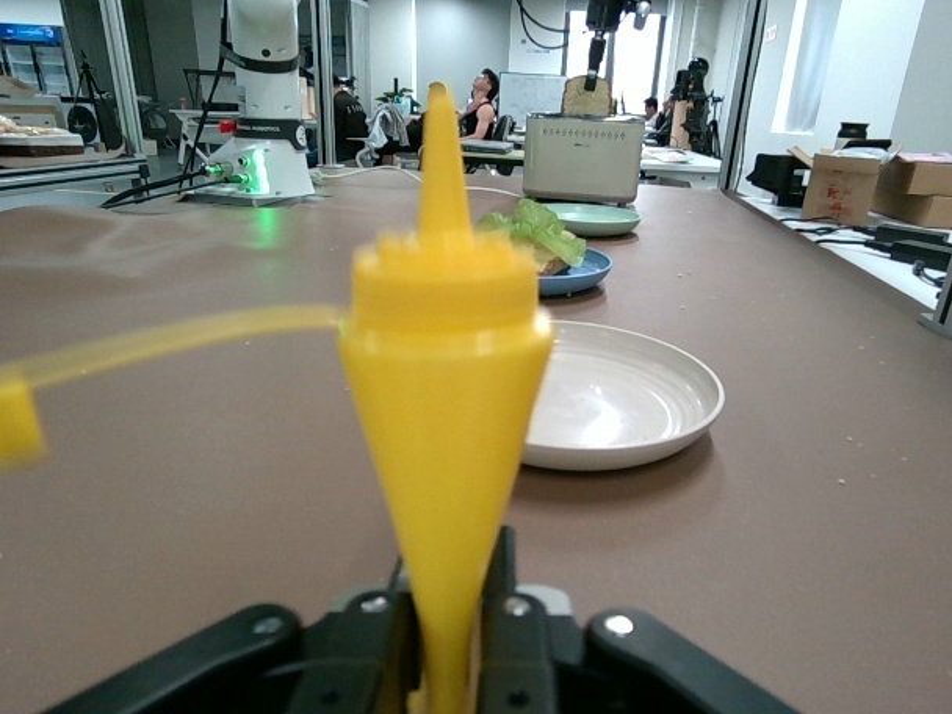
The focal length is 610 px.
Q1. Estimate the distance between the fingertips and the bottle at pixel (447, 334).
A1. 8.2 centimetres

